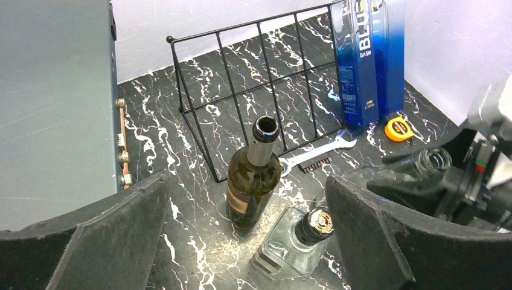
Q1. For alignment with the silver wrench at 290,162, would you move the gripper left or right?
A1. Looks like right.

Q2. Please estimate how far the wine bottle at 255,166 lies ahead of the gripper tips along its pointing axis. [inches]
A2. 4.3 in along the approach axis.

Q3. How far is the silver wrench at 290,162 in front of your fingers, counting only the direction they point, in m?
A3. Close to 0.258 m.

